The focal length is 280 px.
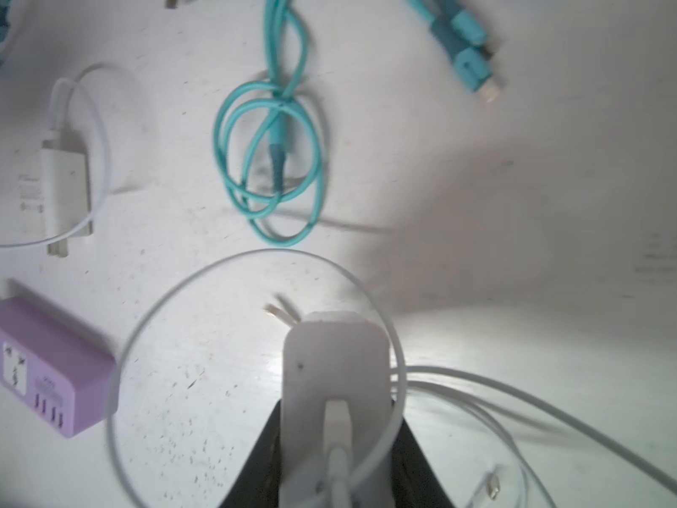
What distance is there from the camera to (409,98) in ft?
0.42

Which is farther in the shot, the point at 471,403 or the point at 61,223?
the point at 61,223

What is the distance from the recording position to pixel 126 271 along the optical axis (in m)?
0.21

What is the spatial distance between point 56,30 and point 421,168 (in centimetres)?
28.9

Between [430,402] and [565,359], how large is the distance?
6.1 cm

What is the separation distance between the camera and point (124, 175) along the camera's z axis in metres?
0.20

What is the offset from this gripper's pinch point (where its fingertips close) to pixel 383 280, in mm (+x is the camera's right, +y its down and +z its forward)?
(24, -36, 49)

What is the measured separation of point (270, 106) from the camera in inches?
5.18

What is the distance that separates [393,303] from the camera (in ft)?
0.47

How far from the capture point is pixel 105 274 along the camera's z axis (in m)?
0.22

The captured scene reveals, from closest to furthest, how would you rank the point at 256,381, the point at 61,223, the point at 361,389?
the point at 361,389, the point at 256,381, the point at 61,223

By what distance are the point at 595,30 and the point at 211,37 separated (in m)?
0.18

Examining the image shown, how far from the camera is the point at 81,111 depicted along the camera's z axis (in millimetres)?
211

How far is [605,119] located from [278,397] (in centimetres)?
20.1

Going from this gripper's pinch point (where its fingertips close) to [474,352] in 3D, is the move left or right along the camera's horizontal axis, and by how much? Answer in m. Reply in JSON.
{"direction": "right", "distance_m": 0.065}

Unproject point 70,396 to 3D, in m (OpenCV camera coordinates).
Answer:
(-0.195, 0.097, 0.207)

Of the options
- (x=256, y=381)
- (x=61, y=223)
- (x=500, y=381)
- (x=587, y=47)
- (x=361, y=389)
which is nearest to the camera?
(x=361, y=389)

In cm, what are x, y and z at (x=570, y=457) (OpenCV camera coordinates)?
(10.0, 8.2, 12.4)

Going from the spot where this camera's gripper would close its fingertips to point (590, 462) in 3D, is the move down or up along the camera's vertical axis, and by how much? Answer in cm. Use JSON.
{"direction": "down", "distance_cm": 3.3}

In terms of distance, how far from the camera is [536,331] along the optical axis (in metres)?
0.12

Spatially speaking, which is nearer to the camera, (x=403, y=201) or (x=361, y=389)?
(x=361, y=389)

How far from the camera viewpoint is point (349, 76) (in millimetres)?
138

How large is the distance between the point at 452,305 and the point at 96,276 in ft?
0.87

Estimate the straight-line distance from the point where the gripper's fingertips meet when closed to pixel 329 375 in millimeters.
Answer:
29

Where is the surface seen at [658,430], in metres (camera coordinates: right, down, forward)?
(0.125, 0.064, 0.113)

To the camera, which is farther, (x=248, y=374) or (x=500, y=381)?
(x=248, y=374)

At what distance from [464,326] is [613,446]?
7.0 centimetres
